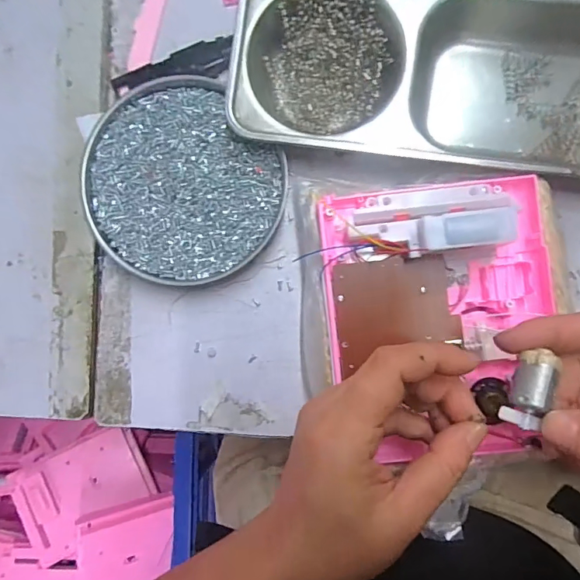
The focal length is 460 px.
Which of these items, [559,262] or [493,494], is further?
[493,494]

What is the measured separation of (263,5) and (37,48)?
169 mm

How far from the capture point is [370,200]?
0.882 ft

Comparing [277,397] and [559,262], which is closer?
[559,262]

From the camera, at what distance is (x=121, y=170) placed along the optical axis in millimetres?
317

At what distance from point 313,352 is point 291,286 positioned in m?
0.054

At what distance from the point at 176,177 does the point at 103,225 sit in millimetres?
59

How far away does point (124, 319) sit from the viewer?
33.4 cm

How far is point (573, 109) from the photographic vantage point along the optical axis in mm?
305

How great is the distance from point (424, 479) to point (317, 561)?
59mm

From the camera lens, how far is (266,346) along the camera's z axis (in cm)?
32.3

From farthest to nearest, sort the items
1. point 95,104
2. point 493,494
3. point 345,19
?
point 493,494
point 95,104
point 345,19

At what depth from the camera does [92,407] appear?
328 mm

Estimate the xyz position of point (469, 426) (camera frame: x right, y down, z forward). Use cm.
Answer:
(8.3, 6.3, 20.7)

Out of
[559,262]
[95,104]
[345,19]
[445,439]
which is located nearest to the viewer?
[445,439]

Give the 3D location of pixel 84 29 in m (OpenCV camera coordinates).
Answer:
(-0.146, -0.185, 0.334)

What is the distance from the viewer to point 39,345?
326 mm

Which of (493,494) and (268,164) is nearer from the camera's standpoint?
(268,164)

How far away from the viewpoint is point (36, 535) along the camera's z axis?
1.930 ft

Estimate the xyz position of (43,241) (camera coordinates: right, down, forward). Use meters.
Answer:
(-0.174, -0.035, 0.331)

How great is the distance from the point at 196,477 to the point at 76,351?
0.340 m

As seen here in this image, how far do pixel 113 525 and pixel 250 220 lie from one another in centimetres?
50.1

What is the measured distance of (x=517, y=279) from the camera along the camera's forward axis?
0.916 feet
